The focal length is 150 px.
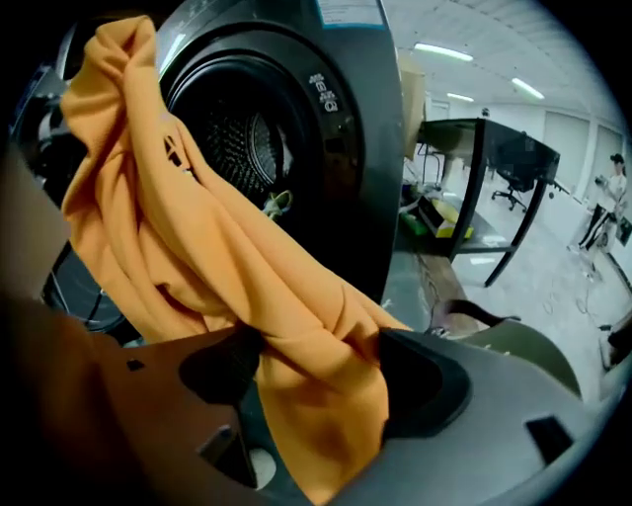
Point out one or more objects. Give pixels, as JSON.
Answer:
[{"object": "dark desk", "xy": [463, 134]}]

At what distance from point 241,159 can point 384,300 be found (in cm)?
80.9

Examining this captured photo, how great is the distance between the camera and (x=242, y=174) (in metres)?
0.57

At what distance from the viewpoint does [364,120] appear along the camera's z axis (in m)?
0.13

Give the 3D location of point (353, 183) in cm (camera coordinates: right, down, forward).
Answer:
(4.6, -9.5, 18.5)

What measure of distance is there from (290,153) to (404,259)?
67.4 cm

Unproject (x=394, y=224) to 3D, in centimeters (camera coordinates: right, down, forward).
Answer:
(11.8, -4.6, 21.4)

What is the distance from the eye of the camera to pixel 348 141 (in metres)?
0.15

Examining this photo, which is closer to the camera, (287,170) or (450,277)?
(450,277)

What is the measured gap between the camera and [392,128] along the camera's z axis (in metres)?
0.13

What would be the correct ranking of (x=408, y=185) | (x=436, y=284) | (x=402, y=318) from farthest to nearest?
1. (x=408, y=185)
2. (x=436, y=284)
3. (x=402, y=318)

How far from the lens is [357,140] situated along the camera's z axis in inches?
5.76

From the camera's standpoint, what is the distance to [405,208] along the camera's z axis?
2.756 ft

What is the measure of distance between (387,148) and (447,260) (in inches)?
25.42

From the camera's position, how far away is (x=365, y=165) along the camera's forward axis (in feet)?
0.54

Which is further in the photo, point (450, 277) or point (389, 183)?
point (450, 277)

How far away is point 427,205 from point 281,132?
2.505 feet

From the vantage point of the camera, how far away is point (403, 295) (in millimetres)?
471
